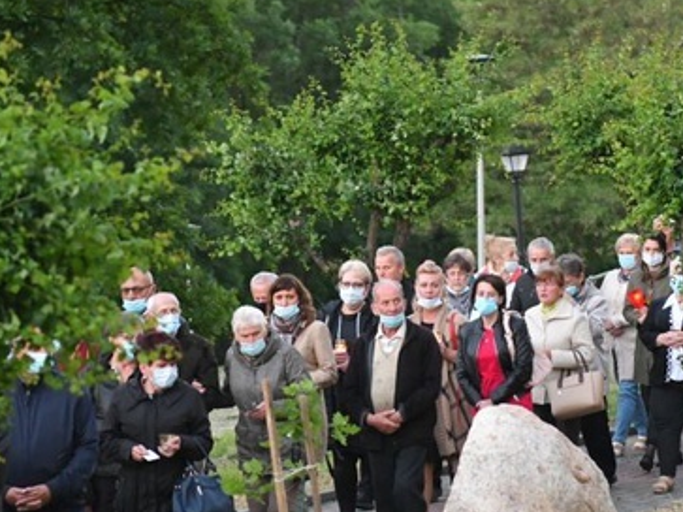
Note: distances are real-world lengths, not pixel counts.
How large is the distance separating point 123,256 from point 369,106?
19.7 metres

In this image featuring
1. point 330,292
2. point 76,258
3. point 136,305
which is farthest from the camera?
point 330,292

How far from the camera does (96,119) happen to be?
8707mm

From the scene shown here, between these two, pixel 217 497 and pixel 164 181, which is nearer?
pixel 164 181

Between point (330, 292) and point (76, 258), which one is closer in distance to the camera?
point (76, 258)

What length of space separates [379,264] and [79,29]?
983 cm

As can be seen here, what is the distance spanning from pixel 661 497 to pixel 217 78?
13350 millimetres

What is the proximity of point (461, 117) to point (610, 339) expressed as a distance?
771 centimetres

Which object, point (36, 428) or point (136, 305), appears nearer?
point (36, 428)

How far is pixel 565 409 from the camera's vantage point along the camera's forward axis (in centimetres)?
1753

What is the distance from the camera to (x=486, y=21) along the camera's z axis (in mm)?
62602

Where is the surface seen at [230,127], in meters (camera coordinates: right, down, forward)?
(-1.49, -1.74, 30.23)

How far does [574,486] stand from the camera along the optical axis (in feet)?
43.1

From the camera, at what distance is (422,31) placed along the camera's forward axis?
6451cm

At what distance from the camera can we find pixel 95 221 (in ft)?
28.3

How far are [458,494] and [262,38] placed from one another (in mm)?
49703

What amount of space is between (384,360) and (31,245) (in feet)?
24.5

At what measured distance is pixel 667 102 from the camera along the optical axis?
17.9 m

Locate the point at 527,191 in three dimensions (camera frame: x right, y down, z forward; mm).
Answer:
(4772, -1663, 57297)

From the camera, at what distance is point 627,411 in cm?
2125

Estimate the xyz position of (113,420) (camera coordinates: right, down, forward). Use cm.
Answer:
(-146, 105, 1437)

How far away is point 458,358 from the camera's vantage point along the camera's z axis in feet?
56.8

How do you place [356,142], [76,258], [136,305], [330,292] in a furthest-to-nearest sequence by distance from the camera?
[330,292], [356,142], [136,305], [76,258]
